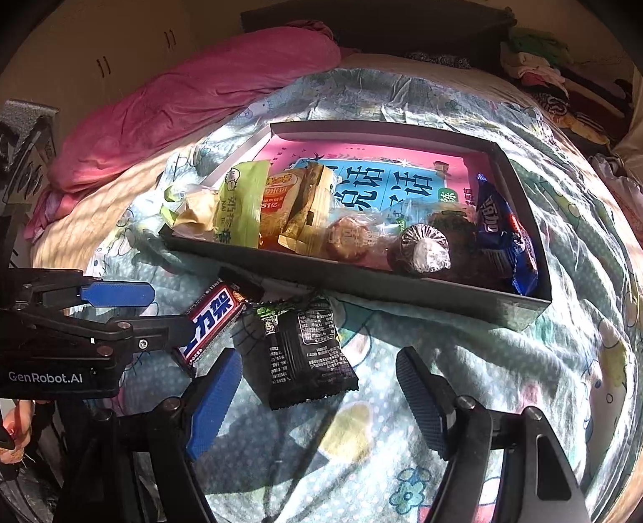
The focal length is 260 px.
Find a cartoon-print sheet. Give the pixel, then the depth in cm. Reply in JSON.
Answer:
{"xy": [469, 367], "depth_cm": 12.5}

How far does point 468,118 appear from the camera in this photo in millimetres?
379

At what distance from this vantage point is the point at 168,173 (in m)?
0.32

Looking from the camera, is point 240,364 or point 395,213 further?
point 395,213

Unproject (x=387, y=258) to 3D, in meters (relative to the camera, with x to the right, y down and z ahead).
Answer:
(0.038, -0.002, 0.146)

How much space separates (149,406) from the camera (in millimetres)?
135

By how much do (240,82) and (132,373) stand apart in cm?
73.3

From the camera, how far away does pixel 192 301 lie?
176mm

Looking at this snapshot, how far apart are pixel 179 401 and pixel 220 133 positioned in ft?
1.53

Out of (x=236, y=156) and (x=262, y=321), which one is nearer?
(x=262, y=321)

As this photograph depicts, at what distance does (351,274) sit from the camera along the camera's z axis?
0.471 ft

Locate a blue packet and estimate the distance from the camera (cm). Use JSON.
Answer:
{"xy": [501, 238], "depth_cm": 11.1}

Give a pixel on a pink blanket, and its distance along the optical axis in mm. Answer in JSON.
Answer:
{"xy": [190, 96], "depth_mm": 489}

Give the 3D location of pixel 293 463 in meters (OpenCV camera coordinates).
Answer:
(-0.015, 0.110, 0.108)

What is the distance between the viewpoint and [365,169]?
0.26 metres

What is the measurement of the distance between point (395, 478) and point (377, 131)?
338 millimetres

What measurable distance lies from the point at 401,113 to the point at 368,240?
0.36 metres

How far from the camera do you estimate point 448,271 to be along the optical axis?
0.459ft

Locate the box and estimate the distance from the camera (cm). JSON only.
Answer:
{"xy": [407, 290], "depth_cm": 13.8}

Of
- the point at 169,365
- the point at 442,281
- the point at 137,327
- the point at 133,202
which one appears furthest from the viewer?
the point at 133,202

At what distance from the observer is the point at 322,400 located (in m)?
0.13
